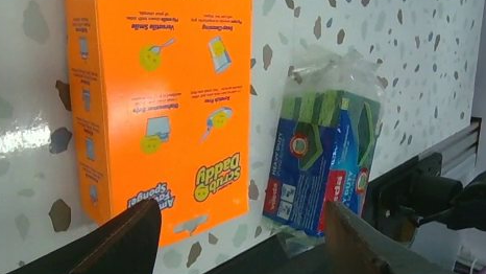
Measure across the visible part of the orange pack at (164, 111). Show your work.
Physical size ≈ 10.7 cm
Opposite edges: (73, 111), (248, 111)
Size in pixels = 248 - 73 = 175 px
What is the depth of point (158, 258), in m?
0.297
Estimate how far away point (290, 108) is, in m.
0.356
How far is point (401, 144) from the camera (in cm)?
55.7
